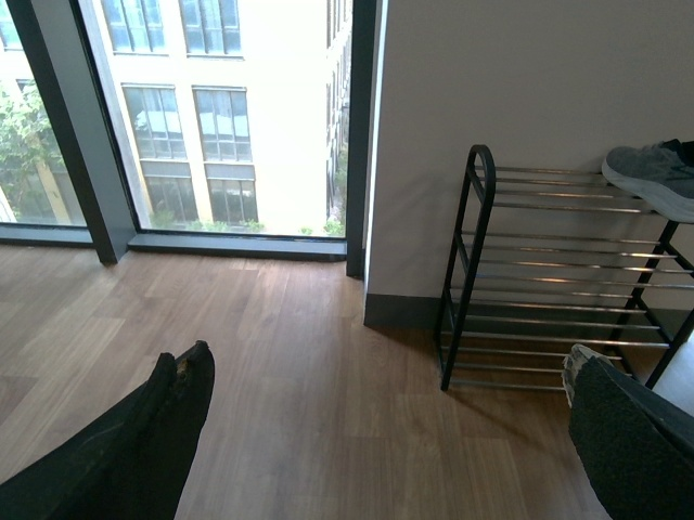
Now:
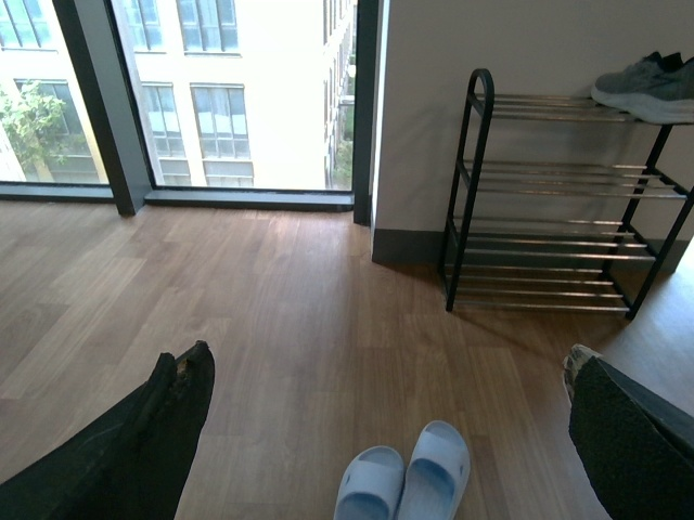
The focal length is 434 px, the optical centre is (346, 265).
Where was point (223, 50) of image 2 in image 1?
[226, 53]
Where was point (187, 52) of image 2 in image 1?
[189, 54]
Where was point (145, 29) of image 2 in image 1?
[148, 31]
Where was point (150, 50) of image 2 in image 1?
[152, 52]
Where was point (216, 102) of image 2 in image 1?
[218, 104]
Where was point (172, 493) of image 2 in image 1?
on the gripper
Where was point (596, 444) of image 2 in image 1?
on the gripper
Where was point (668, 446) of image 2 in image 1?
on the gripper
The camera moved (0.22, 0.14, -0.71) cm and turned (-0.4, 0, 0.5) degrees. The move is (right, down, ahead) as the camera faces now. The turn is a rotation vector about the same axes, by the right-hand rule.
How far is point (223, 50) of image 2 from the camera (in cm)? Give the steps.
In image 1: (226, 53)
Lens distortion: small
Corrected for the turn = (226, 53) rotated by (0.4, 0, -0.5) degrees = (224, 50)
Parallax in x = 224 - 223 = 1 px, too small to triangulate
Depth ≈ 135.9 cm
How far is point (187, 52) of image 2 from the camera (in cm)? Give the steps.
In image 1: (189, 54)
Lens distortion: small
Corrected for the turn = (189, 54) rotated by (0.4, 0, -0.5) degrees = (187, 52)
Parallax in x = 187 - 187 = 0 px, too small to triangulate
Depth ≈ 136.7 cm
